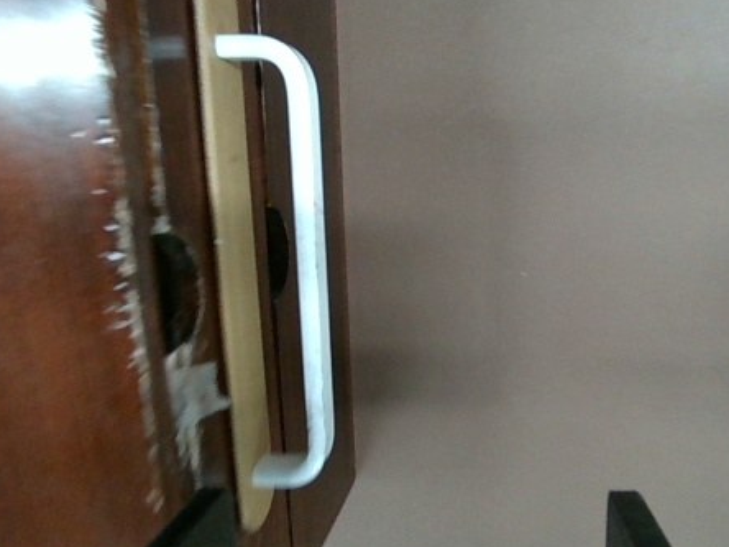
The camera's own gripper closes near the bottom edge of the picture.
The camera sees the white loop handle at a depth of 24.4 centimeters.
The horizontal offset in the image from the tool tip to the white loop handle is 5.8 centimeters left.
